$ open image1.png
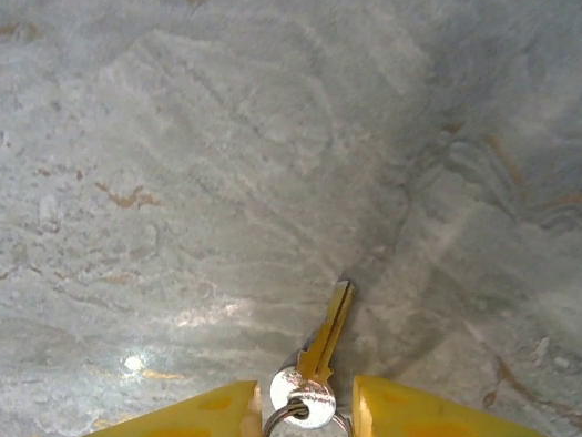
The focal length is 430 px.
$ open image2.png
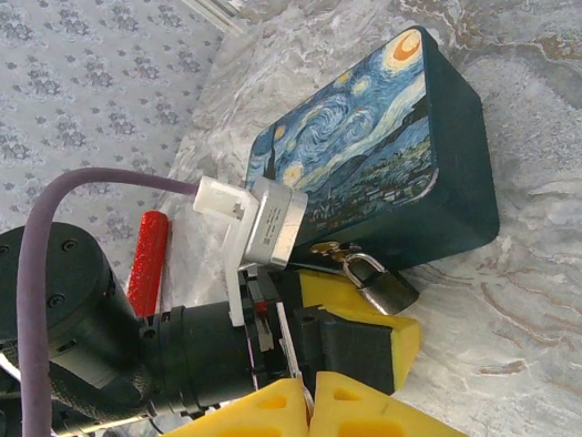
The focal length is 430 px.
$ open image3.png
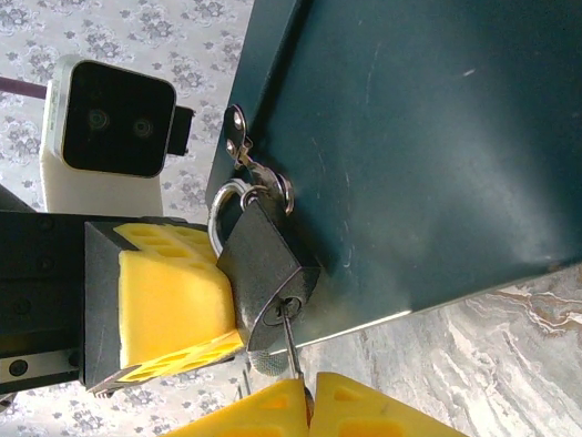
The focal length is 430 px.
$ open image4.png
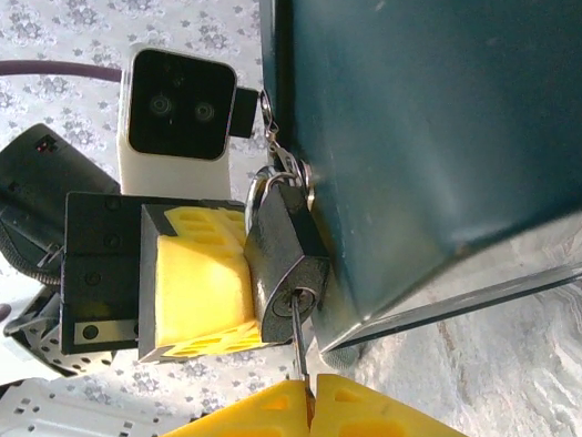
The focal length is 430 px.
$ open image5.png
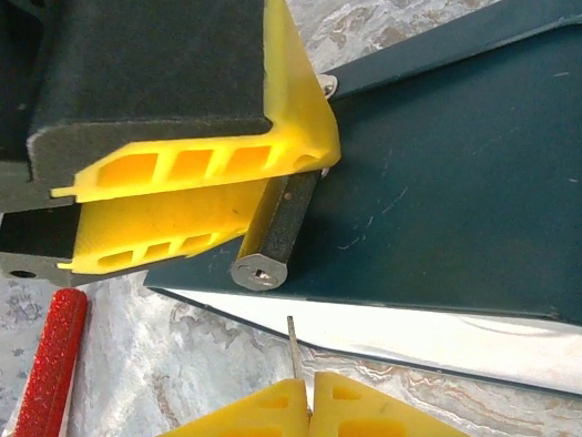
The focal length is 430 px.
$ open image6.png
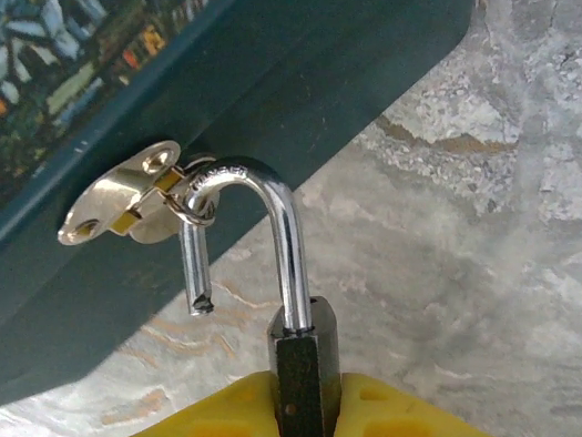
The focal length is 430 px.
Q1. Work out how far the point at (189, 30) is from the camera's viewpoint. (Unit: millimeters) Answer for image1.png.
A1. 86 mm

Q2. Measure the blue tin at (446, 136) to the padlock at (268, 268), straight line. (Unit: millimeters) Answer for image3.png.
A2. 60 mm

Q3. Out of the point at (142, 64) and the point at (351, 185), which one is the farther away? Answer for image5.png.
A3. the point at (351, 185)

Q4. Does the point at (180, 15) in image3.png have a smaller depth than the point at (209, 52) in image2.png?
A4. yes

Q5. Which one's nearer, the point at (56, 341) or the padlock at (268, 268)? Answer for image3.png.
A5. the padlock at (268, 268)

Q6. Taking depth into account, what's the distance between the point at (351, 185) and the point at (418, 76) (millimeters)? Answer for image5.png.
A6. 34 mm

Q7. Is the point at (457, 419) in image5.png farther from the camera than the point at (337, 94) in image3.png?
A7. yes

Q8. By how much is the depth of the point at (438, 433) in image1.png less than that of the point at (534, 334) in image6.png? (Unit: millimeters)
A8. 34 mm

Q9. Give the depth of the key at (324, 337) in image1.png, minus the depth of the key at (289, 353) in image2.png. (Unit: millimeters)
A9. -110 mm

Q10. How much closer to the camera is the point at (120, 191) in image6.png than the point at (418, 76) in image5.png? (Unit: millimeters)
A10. 45 mm

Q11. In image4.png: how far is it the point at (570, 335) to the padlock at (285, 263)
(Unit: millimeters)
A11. 226 mm

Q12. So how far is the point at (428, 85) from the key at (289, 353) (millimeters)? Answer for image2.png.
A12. 161 mm

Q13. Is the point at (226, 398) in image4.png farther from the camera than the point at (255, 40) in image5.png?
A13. yes

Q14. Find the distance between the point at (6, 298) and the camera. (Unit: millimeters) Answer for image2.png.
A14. 163 mm

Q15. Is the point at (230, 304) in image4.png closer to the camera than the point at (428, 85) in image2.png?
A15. yes

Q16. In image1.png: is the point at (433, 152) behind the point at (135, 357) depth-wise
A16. no

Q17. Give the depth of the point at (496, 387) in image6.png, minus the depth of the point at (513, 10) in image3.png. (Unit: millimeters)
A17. 52 mm

